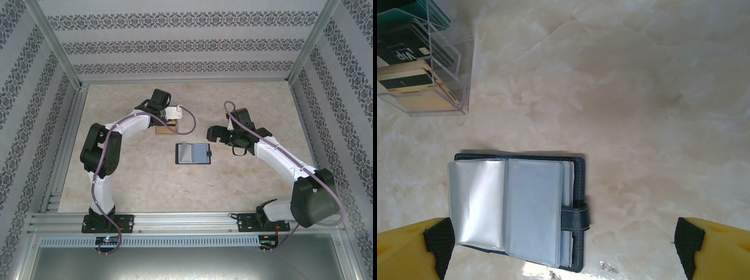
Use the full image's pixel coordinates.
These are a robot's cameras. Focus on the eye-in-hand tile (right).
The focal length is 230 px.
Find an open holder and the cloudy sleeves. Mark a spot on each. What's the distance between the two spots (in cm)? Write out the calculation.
Open holder: at (517, 213), depth ≈ 22.7 cm
Cloudy sleeves: at (476, 200), depth ≈ 24.4 cm
Difference across the image ≈ 4.8 cm
Depth difference = 24.4 - 22.7 = 1.7 cm
Distance = √(difference across the image² + depth difference²) = √(4.8² + 1.7²) = 5.1 cm
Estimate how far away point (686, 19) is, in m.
0.19
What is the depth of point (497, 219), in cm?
23.4
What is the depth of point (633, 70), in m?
0.20
